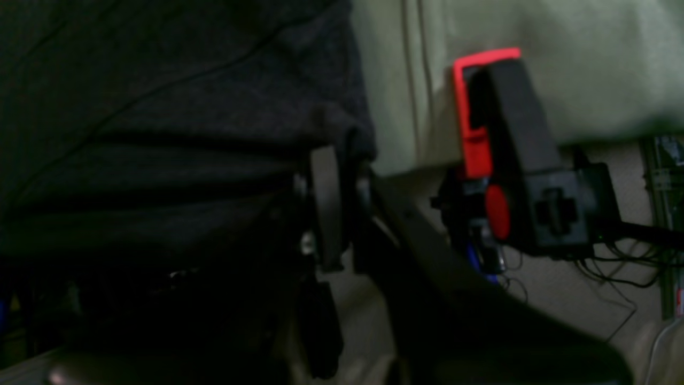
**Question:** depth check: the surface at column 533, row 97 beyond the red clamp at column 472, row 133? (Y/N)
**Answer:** N.

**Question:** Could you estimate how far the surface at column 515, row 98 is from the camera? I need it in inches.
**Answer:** Estimated at 4.3 in.

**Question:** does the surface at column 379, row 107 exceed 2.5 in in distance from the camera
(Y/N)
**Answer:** Y.

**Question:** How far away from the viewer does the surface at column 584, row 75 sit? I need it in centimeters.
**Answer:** It's about 13.2 cm away.

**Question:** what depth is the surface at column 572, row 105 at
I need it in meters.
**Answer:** Close to 0.133 m.

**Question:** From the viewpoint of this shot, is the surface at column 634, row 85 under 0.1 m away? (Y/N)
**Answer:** N.

